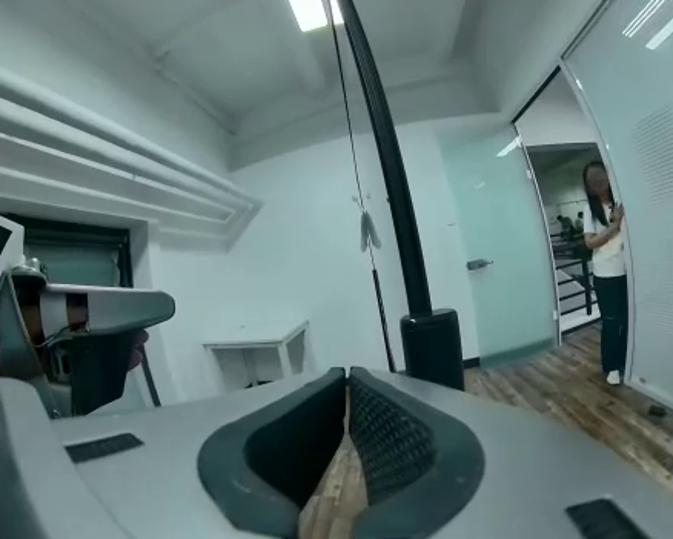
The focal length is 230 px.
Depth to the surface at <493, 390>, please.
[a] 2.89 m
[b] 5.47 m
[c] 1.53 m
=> [c]
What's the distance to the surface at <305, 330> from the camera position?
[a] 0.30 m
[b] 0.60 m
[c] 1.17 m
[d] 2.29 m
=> [d]
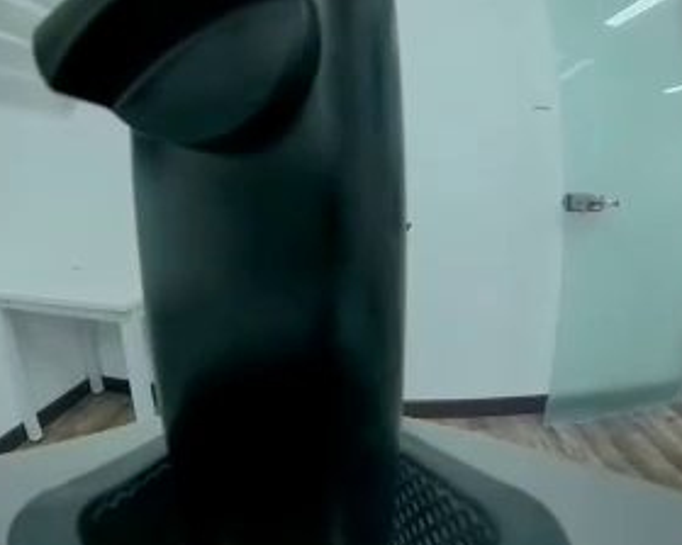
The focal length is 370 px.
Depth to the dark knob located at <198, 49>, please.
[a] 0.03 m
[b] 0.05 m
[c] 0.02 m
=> [b]
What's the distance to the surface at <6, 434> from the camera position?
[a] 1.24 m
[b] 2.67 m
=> [a]
